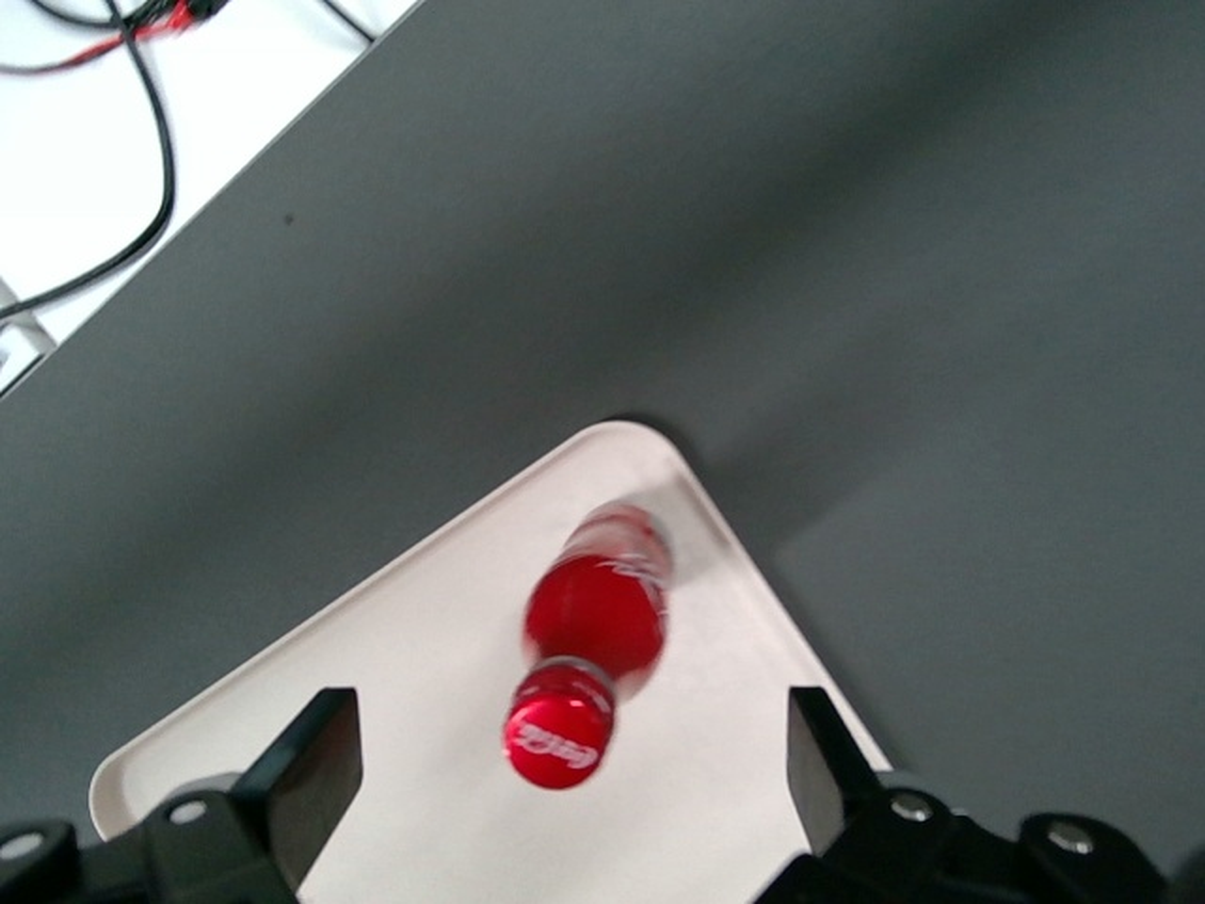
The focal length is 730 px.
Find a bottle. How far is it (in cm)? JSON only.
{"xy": [595, 607], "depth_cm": 23.0}
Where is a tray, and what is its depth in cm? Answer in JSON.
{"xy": [684, 818], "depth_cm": 35.9}
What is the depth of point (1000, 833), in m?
0.348
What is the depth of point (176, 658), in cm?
37.5
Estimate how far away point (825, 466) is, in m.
0.338
